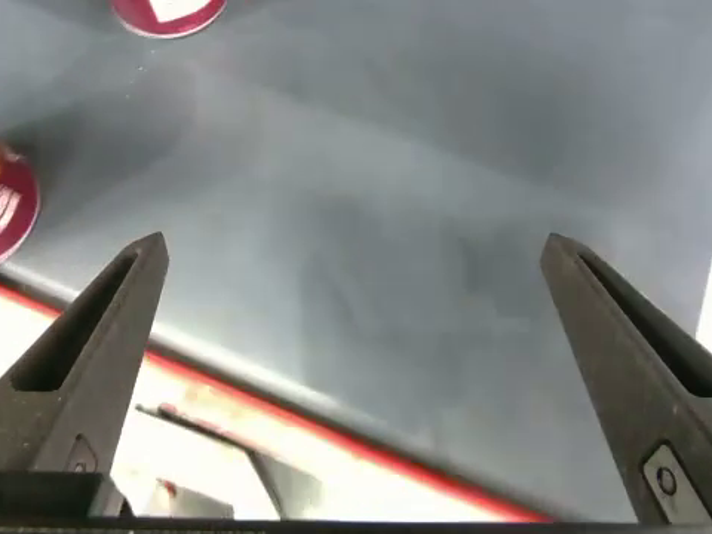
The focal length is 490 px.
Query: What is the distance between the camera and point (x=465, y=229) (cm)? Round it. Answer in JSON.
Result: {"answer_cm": 24}
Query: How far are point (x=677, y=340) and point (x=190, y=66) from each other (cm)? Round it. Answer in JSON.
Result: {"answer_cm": 25}
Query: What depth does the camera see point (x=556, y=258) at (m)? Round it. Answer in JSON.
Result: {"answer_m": 0.12}
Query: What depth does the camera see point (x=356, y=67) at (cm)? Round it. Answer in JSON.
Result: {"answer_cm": 26}
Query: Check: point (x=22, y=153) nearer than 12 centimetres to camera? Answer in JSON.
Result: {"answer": false}
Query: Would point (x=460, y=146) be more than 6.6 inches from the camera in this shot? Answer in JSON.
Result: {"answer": true}
